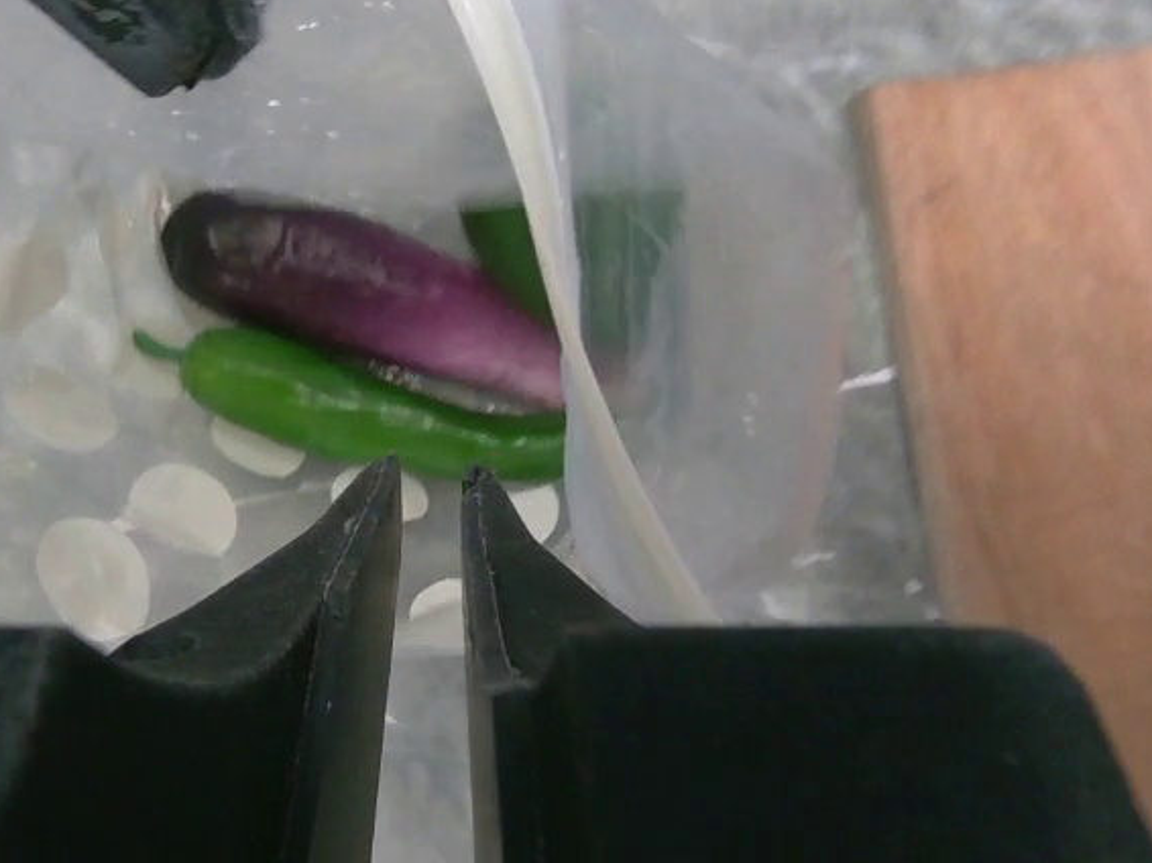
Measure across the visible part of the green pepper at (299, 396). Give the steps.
Real span ≈ 13.7 cm
Endpoints: (148, 354), (562, 469)
Span in the image = √((562 − 148)² + (469 − 354)²) = 430 px
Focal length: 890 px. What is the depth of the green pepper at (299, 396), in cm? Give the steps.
Distance = focal length × real span / span in the image = 890 × 13.7 / 430 = 28.4 cm
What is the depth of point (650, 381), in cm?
29.6
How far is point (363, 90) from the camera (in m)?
0.30
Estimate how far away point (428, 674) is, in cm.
28.8
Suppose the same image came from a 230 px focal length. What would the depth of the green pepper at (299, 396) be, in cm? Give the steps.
Distance = focal length × real span / span in the image = 230 × 13.7 / 430 = 7.3 cm
